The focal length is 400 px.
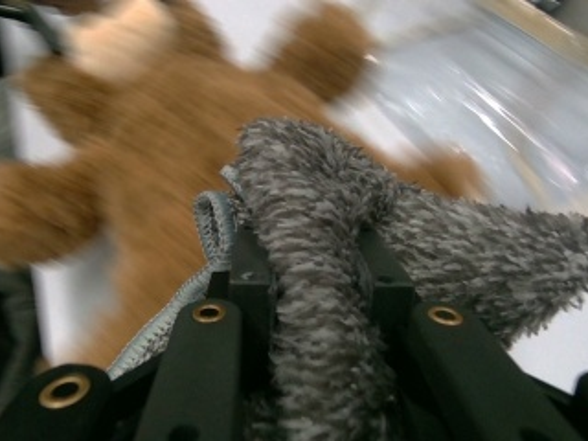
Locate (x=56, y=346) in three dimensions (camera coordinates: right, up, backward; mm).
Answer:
(-137, -73, -219)

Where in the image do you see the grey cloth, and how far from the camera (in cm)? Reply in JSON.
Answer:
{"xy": [316, 276], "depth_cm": 8.0}

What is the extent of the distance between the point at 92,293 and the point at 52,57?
0.15m

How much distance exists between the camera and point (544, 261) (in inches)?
3.85

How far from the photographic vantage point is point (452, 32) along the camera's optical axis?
0.44m

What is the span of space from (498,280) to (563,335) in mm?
186

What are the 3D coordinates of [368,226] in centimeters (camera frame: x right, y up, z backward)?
(1.9, -0.2, -10.4)

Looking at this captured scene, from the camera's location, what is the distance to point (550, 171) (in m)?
0.32

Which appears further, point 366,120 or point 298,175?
point 366,120

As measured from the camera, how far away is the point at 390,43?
42.0 centimetres

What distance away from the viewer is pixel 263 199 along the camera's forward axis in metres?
0.09

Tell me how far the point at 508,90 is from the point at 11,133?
1.48 metres

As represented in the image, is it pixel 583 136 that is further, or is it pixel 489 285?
pixel 583 136

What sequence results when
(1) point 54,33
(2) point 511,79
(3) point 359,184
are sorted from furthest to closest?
(2) point 511,79 → (1) point 54,33 → (3) point 359,184

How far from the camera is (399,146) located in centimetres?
33.0

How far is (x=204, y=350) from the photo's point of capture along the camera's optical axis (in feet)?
0.20

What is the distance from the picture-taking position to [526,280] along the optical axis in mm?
96
